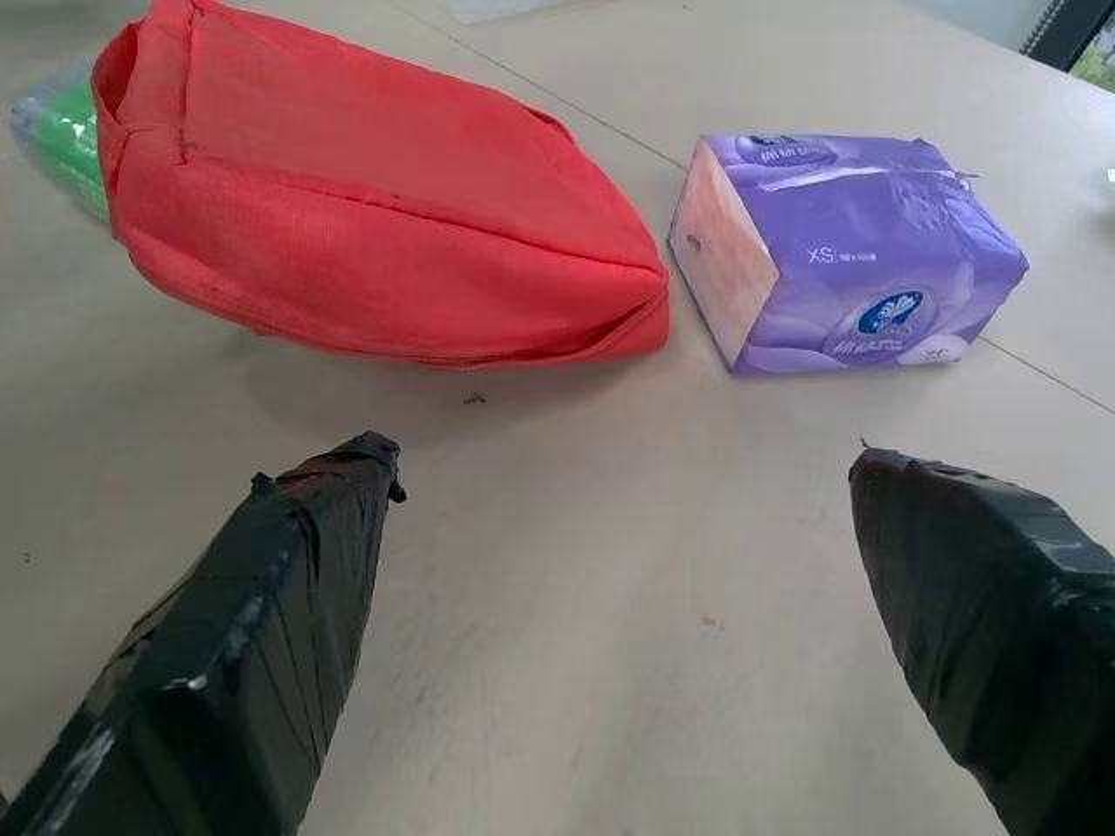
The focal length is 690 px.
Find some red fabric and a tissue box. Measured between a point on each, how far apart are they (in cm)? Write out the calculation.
Red fabric: pixel (326, 192), depth: about 17.5 cm
Tissue box: pixel (830, 253), depth: about 23.6 cm
Offset in the image plane: about 15.4 cm
Depth offset = 23.6 - 17.5 = 6.1 cm
Total distance = sqrt(offset in the image plane^2 + depth offset^2) = sqrt(15.4^2 + 6.1^2) = 16.6 cm
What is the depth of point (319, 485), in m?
0.079
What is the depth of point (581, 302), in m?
0.224
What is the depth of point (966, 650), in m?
0.072
